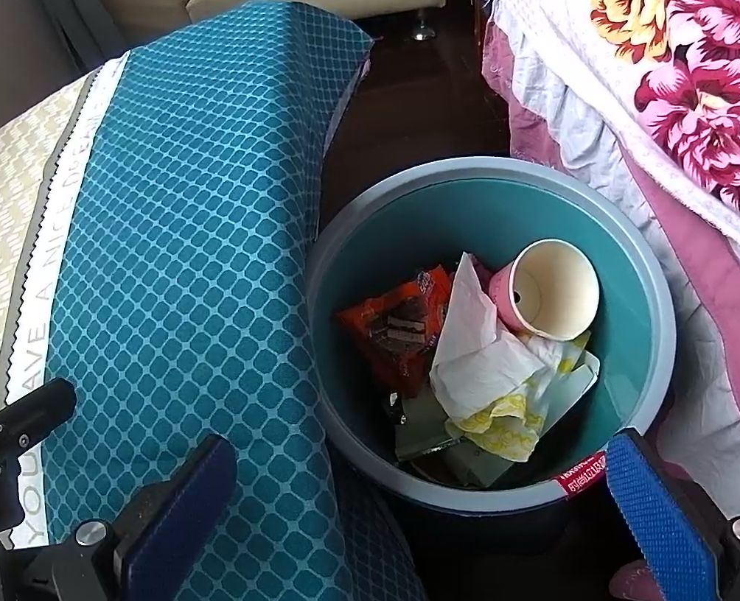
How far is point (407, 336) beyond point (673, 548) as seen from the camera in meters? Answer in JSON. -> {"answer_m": 0.246}
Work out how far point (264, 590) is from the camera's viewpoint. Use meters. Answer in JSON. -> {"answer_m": 0.158}
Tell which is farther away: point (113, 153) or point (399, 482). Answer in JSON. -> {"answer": "point (113, 153)"}
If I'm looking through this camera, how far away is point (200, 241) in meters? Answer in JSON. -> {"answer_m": 0.247}
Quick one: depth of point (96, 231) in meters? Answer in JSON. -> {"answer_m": 0.275}
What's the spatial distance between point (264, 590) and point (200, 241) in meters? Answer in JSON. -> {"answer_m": 0.185}
